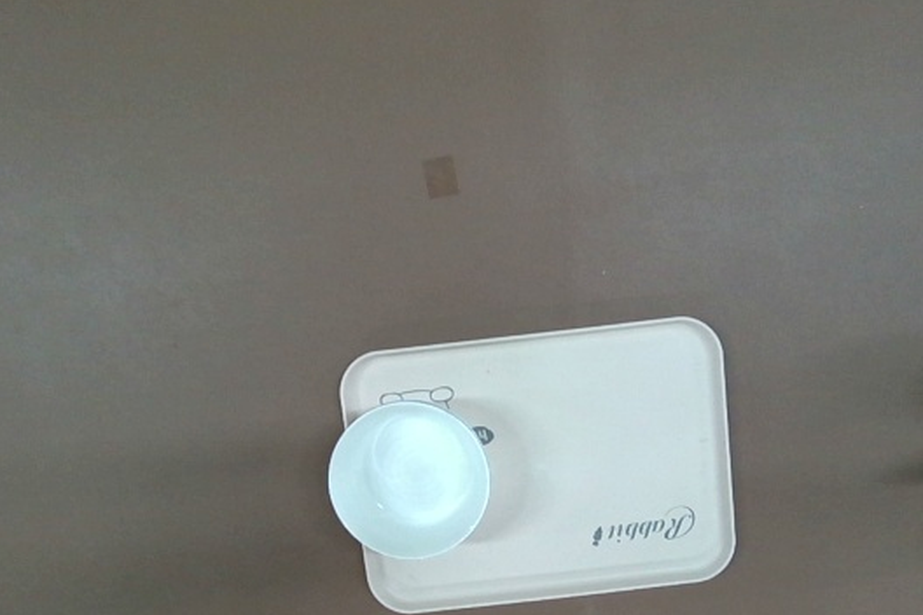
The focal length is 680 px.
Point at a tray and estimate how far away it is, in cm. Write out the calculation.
Position in the image: (600, 423)
Opposite edges: (527, 336), (556, 596)
Size in pixels = sqrt((556 - 527)^2 + (596 - 336)^2) = 262 px
Actual size: about 21.8 cm
Depth = focal length * actual size / size in pixels = 680 * 21.8 / 262 = 56.6 cm
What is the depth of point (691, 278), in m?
0.535
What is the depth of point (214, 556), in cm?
56.5
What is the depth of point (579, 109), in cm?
51.7
